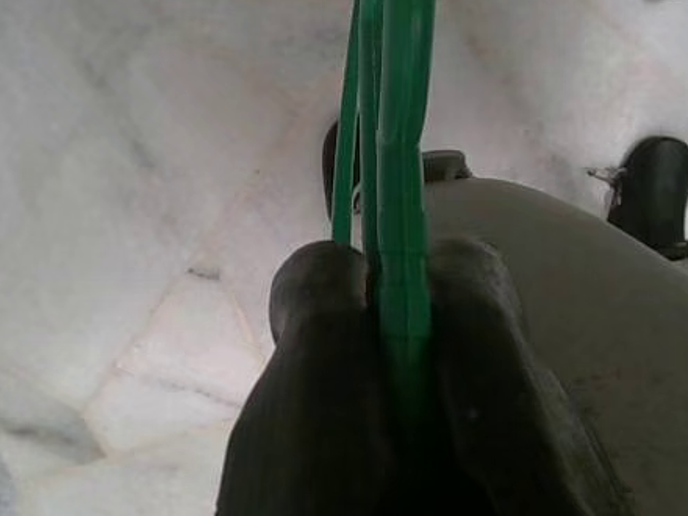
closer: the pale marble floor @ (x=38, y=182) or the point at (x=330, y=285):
point at (x=330, y=285)
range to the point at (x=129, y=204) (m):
0.596
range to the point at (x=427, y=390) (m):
0.067
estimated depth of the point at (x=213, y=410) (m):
0.653
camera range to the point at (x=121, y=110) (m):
0.577
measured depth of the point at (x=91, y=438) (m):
0.659
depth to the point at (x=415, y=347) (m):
0.069
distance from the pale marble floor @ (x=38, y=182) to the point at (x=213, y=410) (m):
0.287
